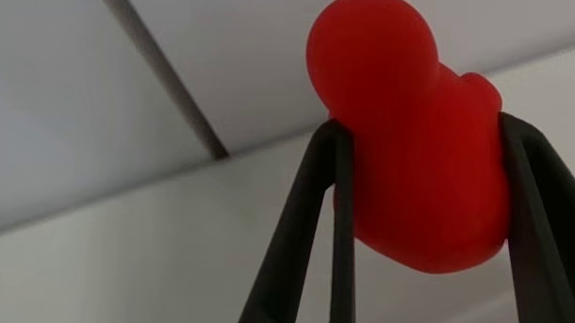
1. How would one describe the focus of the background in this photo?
Soft and blurry
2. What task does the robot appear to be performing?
Gripping and holding an object
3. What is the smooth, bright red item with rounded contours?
It appears to be a small toy, possibly a rubber duck.
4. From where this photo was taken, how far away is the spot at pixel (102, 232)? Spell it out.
nine inches
